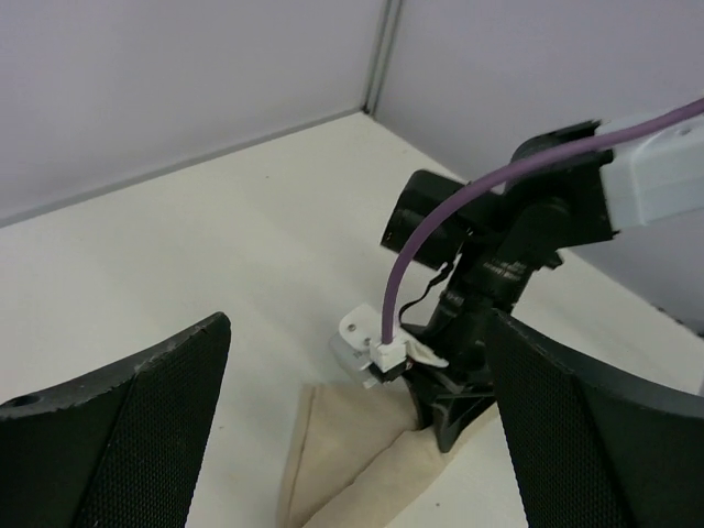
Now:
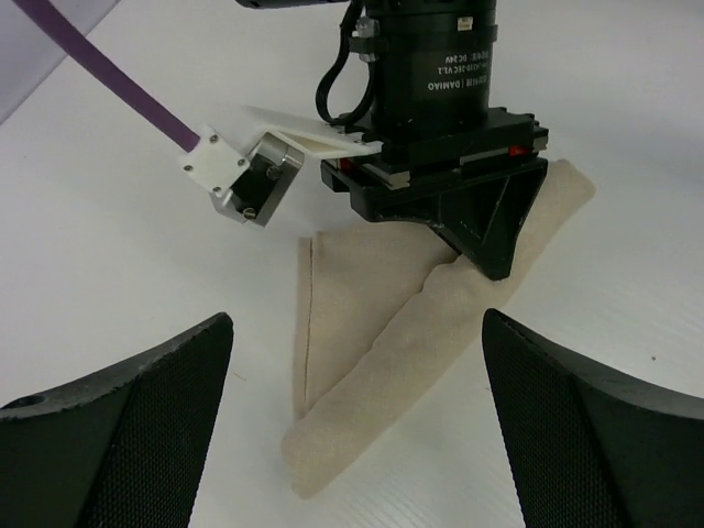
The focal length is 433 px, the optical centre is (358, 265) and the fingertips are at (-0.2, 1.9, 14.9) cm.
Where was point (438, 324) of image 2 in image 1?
[407, 475]
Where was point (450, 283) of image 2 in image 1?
[417, 447]
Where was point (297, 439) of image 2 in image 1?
out of view
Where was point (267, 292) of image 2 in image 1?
[272, 417]
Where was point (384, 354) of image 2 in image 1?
[364, 486]
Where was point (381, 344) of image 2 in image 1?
[363, 480]
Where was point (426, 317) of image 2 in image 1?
[400, 467]
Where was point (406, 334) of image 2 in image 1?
[384, 476]
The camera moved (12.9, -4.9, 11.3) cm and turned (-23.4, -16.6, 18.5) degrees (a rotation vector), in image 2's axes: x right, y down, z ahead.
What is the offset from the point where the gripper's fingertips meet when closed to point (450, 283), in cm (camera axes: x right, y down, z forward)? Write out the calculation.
In image 1: (417, 447)
Lens distortion: small
With the camera's turn undone = (417, 447) rotated by (23.4, 16.6, -18.5) degrees = (573, 221)
Parallax in x = 573 - 450 = 123 px
Pixels from centre = 573 - 358 = 215 px
Depth = (focal length * move right - pixels from centre * move ahead) / parallax = (433 * 12.9 - 215 * 11.3) / 123 = (5585.7 - 2429.5) / 123 = 3156.2 / 123 = 25.7 cm
Right of the camera = (x - centre x) * depth / focal length = (450 - 358) * 25.7 / 433 = 5.5 cm
Down from the camera = (y - centre y) * depth / focal length = (283 - 265) * 25.7 / 433 = 1.1 cm
Offset = (right, down, depth) - fingertips = (5.5, 1.1, 25.7) - (-0.2, 1.9, 14.9) = (5.7, -0.8, 10.8) cm
Between the fingers? no
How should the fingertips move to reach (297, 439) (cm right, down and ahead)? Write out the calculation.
In image 1: out of view, so can't triangulate
Depth by eye: about 26.3 cm
Right of the camera = (x - centre x) * depth / focal length = (297 - 358) * 26.3 / 433 = -3.7 cm
Down from the camera = (y - centre y) * depth / focal length = (439 - 265) * 26.3 / 433 = 10.6 cm
Offset = (right, down, depth) - fingertips = (-3.7, 10.6, 26.3) - (-0.2, 1.9, 14.9) = (-3.5, 8.7, 11.4) cm
Between the fingers? no
